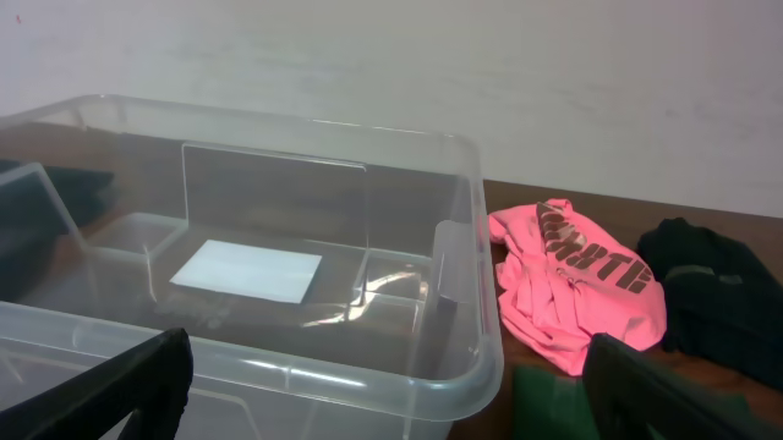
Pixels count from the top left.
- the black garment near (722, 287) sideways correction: 29.9 centimetres to the right
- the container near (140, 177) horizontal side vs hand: left
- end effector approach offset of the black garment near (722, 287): 22.6 centimetres
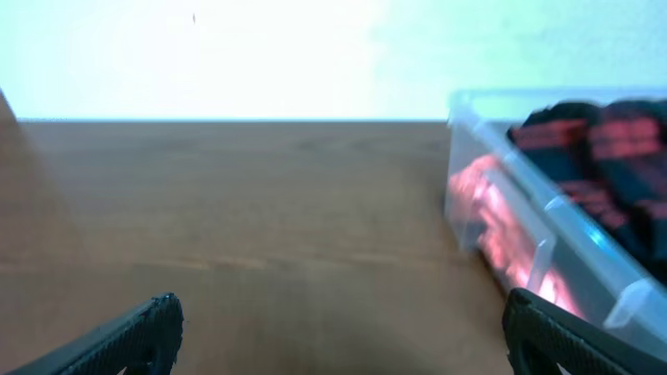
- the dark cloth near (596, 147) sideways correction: 17.8 centimetres to the right
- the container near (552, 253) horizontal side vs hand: right
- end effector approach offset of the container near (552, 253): 9.4 centimetres
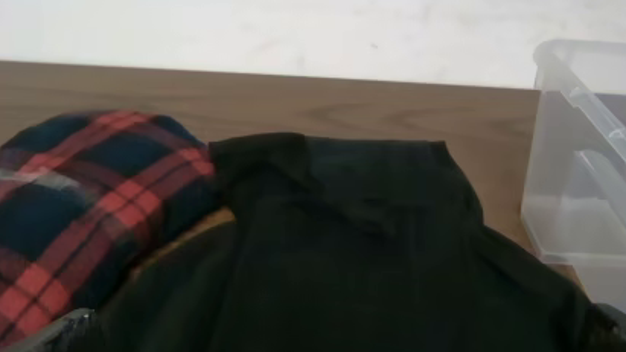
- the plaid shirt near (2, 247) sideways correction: 16.9 centimetres to the left
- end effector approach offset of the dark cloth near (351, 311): 12.5 centimetres
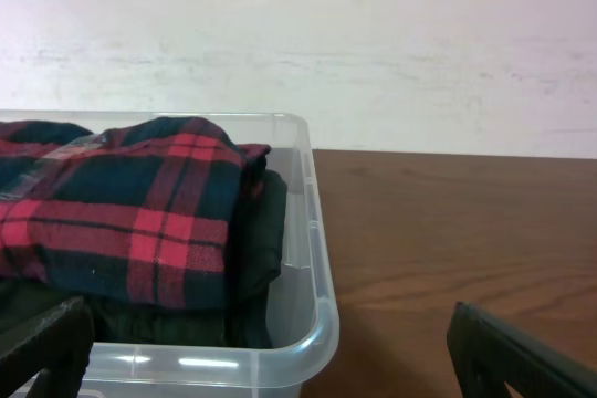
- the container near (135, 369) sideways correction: 4.9 centimetres to the left
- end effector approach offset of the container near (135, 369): 1.9 centimetres
